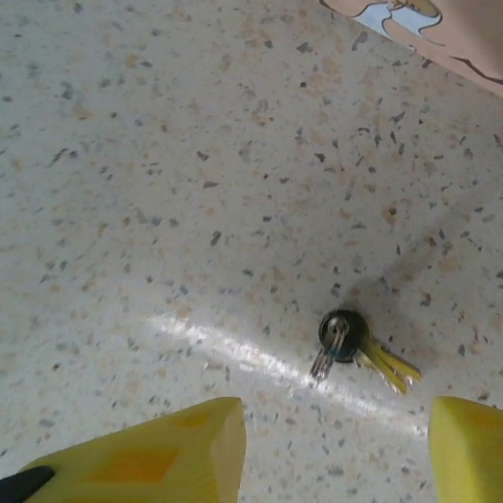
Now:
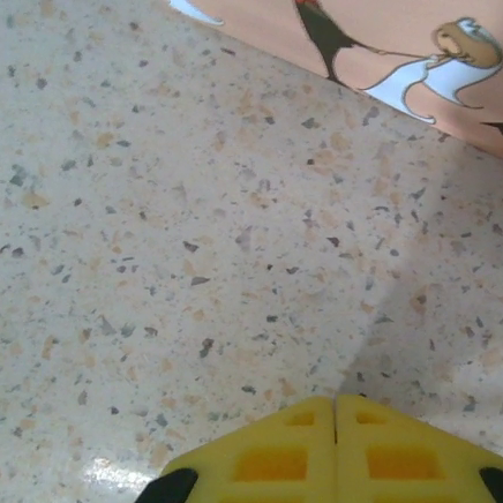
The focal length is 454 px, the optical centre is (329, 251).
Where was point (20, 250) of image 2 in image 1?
[74, 153]
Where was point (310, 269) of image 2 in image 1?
[299, 180]
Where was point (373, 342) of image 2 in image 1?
[348, 243]
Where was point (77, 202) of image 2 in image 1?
[114, 115]
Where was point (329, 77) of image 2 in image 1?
[321, 3]
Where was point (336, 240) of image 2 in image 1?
[322, 156]
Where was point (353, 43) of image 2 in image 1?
out of view
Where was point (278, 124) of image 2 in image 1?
[276, 48]
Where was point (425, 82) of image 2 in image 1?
[393, 19]
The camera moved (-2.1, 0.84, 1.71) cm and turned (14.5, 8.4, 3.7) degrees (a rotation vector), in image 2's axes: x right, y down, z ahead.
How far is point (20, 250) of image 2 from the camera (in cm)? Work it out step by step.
Match in image 1: (74, 153)
Lens distortion: small
With the camera's turn undone = (74, 153) rotated by (-14.5, -8.4, -3.7) degrees = (-19, 286)
Shift in x = -19 - 20 = -39 px
Pixels from centre = -19 - 329 = -348 px
Depth = (focal length · move right - pixels from centre · move ahead) / shift = (454 · (-2.1) - (-348) · 1.71) / (-39) = (-953.4 - (-595.08)) / (-39) = -358.32 / (-39) = 9.2 cm
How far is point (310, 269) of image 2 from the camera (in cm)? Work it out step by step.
Match in image 1: (299, 180)
Lens distortion: small
With the camera's turn undone = (299, 180) rotated by (-14.5, -8.4, -3.7) degrees = (230, 300)
Shift in x = 230 - 310 = -80 px
Pixels from centre = 230 - 329 = -99 px
Depth = (focal length · move right - pixels from centre · move ahead) / shift = (454 · (-2.1) - (-99) · 1.71) / (-80) = (-953.4 - (-169.29)) / (-80) = -784.11 / (-80) = 9.8 cm
